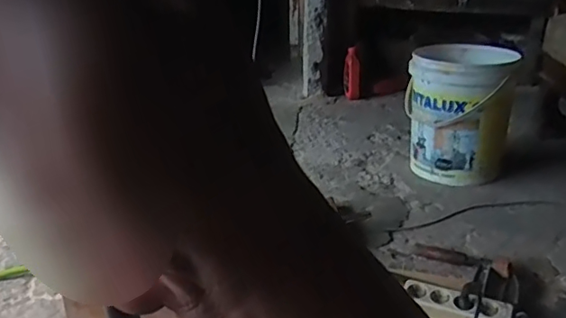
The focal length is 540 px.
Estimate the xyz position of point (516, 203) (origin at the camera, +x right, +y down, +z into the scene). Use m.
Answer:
(0.666, 0.125, 1.556)

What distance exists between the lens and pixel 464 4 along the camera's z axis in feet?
7.791

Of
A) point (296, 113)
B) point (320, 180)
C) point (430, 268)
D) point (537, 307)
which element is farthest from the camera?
point (296, 113)

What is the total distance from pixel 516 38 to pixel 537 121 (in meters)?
0.396

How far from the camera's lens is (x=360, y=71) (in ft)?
7.809

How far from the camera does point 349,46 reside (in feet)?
7.854

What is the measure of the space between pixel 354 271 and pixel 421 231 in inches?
49.97

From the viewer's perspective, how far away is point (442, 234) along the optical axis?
136.4cm

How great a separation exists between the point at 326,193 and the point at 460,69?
0.501 metres

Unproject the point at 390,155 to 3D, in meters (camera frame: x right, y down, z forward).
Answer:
(0.363, -0.012, 1.833)

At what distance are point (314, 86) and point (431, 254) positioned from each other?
130.0 centimetres

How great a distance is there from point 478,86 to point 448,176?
28.4 cm

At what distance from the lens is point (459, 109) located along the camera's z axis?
4.900 feet

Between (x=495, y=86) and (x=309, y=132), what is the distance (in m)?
0.757

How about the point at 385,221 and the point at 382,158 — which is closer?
the point at 385,221

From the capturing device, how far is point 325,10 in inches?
88.09

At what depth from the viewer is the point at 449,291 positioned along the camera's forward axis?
107.9 cm

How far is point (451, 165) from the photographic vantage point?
158.6cm

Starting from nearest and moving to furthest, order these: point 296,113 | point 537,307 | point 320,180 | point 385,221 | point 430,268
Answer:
point 537,307 → point 430,268 → point 385,221 → point 320,180 → point 296,113

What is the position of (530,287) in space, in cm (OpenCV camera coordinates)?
(52.7, 27.4, 116.5)

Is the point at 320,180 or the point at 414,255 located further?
the point at 320,180

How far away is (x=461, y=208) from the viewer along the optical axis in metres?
1.504
